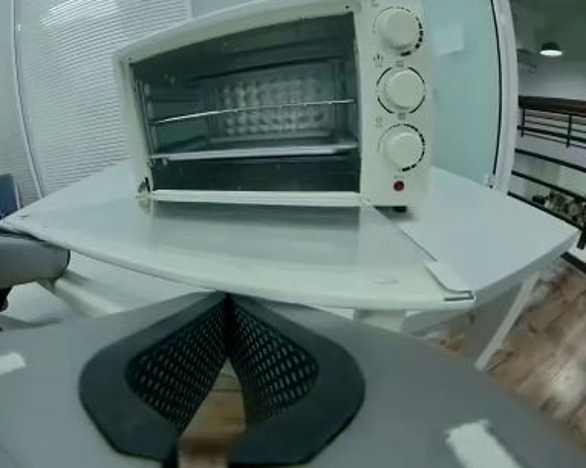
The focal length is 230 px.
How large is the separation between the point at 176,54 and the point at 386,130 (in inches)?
11.54

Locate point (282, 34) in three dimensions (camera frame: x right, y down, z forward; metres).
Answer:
(0.000, -0.250, 0.226)

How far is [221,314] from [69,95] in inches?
53.79

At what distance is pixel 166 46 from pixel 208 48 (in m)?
0.061

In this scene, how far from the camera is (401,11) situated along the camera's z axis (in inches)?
6.28

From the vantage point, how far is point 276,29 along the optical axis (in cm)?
20.8

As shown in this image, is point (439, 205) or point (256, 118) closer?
point (439, 205)

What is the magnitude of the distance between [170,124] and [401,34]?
36.6cm

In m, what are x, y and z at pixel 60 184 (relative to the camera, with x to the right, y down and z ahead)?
(-1.283, -0.215, 0.848)

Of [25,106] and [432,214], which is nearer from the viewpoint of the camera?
[432,214]

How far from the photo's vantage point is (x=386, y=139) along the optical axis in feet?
0.779

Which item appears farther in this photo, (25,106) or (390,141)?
(25,106)

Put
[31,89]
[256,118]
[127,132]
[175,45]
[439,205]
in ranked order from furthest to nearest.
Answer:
[31,89] → [256,118] → [439,205] → [127,132] → [175,45]

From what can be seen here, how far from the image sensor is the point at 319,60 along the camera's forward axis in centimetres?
37.4

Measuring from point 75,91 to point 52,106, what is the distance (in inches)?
7.14

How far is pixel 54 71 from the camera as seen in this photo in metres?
0.550

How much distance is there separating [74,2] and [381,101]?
1.471m

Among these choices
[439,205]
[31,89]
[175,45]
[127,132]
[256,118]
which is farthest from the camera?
[31,89]

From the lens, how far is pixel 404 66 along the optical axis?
19.5 cm

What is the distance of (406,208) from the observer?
1.037ft

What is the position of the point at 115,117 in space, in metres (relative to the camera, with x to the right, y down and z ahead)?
(-0.828, -0.534, 0.774)

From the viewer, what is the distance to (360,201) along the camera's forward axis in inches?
10.91

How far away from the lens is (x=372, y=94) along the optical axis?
0.216 metres
